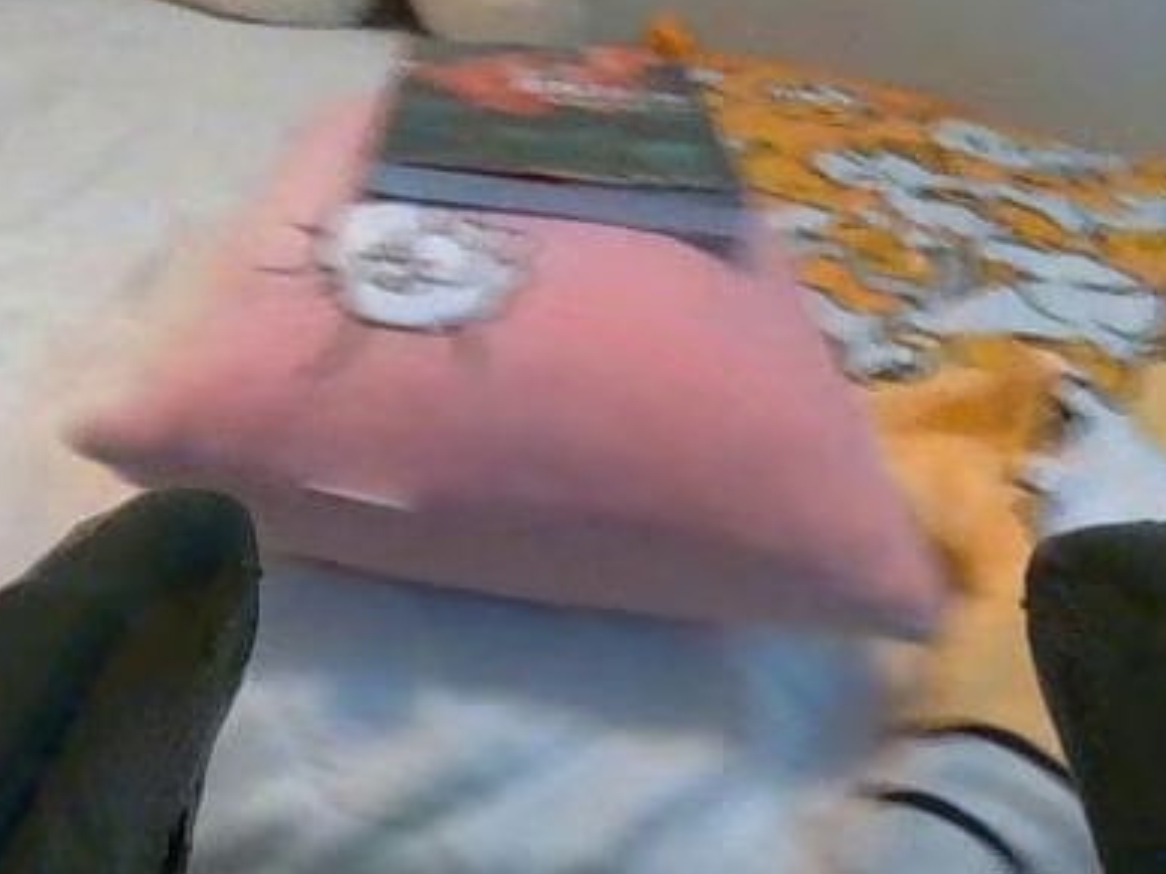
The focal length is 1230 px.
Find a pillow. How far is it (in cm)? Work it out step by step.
Pixel: (552, 411)
Edge pixels: (212, 287), (913, 528)
Span in pixels = √((913 - 212)² + (528 - 287)²) = 741 px
Actual span ≈ 23.5 cm
Distance from the camera = focal length × actual span / span in pixels = 1230 × 23.5 / 741 = 39.0 cm
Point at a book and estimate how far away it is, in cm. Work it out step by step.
Pixel: (601, 134)
Edge pixels: (393, 103), (729, 159)
Span in pixels = √((729 - 393)² + (159 - 103)²) = 341 px
Actual span ≈ 13.8 cm
Distance from the camera = focal length × actual span / span in pixels = 1230 × 13.8 / 341 = 49.8 cm
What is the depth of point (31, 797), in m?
0.062
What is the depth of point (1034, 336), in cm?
76.9
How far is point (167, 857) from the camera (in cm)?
8.5
